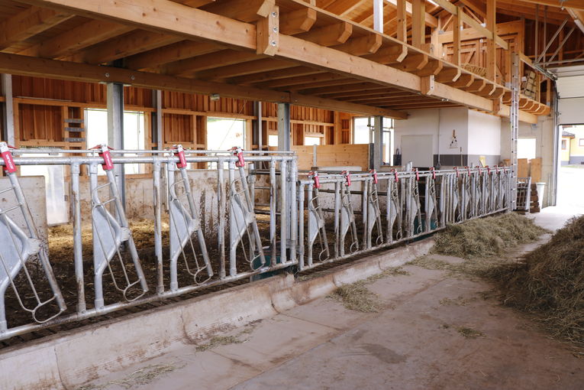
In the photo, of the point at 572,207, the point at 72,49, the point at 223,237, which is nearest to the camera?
the point at 223,237

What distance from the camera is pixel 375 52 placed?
767 cm

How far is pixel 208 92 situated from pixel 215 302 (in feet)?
19.3

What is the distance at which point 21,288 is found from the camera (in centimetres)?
568

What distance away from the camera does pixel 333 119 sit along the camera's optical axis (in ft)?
90.1

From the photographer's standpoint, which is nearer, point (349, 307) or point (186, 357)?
point (186, 357)

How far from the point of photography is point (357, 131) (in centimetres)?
2825

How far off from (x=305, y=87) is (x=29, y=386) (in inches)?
329

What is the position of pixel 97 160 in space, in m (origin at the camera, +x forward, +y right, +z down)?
(3.79, -1.54, -0.27)

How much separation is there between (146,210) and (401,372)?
28.6 feet

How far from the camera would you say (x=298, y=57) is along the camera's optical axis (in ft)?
21.2

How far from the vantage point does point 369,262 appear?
6.57 m

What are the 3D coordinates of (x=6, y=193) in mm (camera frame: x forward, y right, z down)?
(5840, -3480, -14)

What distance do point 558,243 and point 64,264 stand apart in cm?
657

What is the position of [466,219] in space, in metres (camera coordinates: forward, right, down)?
(10.30, 3.74, 0.52)

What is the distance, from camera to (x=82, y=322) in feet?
15.3

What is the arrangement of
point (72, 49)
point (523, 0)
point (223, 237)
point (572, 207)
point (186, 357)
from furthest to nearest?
point (572, 207) > point (523, 0) > point (72, 49) > point (223, 237) > point (186, 357)

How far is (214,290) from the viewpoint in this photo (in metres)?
5.64

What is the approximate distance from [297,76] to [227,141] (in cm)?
1204

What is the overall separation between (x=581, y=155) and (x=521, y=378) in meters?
59.0

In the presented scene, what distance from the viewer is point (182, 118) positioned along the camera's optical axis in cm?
1855

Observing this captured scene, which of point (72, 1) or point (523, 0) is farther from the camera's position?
point (523, 0)

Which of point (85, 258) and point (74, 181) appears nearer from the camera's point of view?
point (74, 181)
